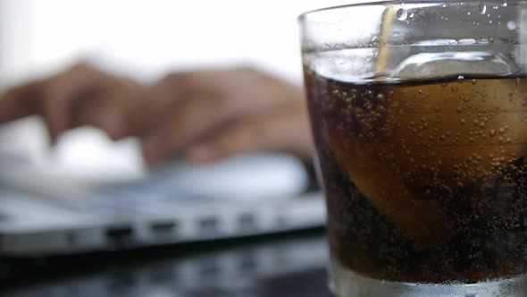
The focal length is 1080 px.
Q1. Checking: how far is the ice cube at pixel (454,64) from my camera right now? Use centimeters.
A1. It's 34.7 centimeters away.

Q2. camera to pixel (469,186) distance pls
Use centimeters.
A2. About 35.1 centimeters.

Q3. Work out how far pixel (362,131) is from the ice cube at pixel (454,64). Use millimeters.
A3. That's roughly 38 millimeters.

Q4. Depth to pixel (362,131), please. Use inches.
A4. It's about 14.1 inches away.

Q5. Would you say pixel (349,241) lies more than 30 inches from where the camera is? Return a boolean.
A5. false

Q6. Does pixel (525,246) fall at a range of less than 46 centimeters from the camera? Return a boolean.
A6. true

